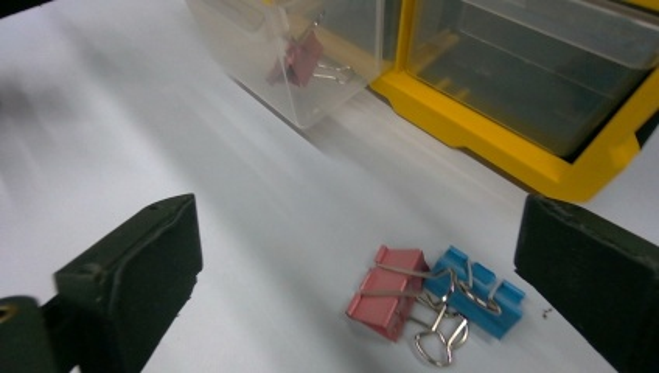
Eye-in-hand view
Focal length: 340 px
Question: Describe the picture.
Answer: An open black gripper is over a white surface with a pink and a blue binder clip on it, near a yellow-framed drawer unit whose open clear drawer has another pink clip inside.

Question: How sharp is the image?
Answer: Slightly soft and grainy

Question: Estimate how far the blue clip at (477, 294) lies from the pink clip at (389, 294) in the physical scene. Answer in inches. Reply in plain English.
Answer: The distance is about 1.6 in.

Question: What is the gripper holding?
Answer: The gripper isn't holding anything; its jaws are open.

